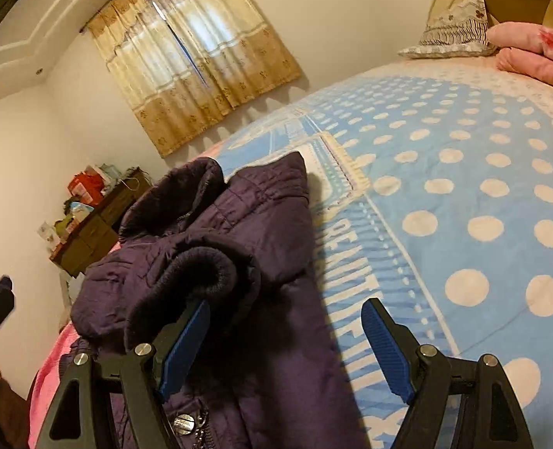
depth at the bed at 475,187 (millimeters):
156
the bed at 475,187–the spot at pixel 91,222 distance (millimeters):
1917
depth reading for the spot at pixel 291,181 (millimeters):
246
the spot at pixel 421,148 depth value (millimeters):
243
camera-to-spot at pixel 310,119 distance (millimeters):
615
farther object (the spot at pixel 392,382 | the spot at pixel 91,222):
spot at pixel 91,222
